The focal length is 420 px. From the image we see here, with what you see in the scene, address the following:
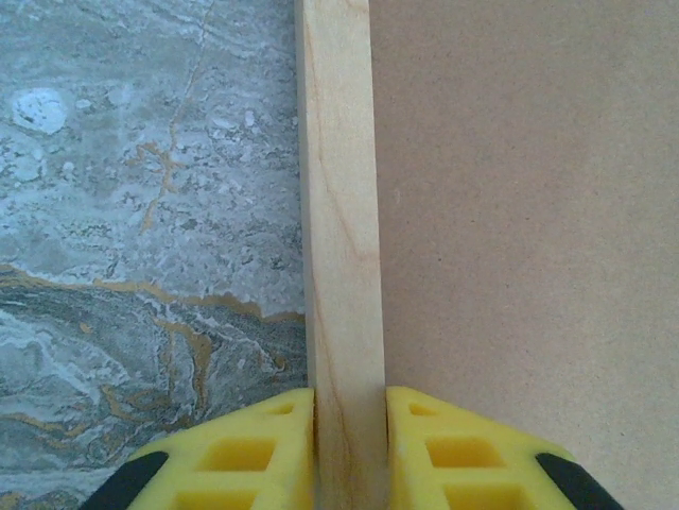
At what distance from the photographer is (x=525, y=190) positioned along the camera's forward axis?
0.110 meters

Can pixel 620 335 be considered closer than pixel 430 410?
No

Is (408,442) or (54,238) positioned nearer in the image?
(408,442)

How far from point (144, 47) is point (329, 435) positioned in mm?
95

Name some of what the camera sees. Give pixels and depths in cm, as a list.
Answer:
- pale wooden rail [340, 211]: 8.5 cm

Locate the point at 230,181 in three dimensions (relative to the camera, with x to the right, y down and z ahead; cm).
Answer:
(-2.7, -1.8, 9.9)

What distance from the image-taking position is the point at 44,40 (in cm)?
9.0

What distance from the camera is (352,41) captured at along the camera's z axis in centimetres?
8.8

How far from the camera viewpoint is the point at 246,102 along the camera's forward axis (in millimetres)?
100

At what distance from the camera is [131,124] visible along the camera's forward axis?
0.308 ft

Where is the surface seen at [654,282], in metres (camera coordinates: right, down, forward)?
(0.088, 0.008, 0.117)

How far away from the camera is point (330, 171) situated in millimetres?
85

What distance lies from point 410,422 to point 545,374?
0.057 metres

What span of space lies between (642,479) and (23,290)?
0.164 meters

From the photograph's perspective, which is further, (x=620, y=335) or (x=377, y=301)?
(x=620, y=335)

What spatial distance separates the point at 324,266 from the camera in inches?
3.32

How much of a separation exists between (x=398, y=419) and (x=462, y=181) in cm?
6.2

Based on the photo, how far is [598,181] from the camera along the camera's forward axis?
0.114 meters
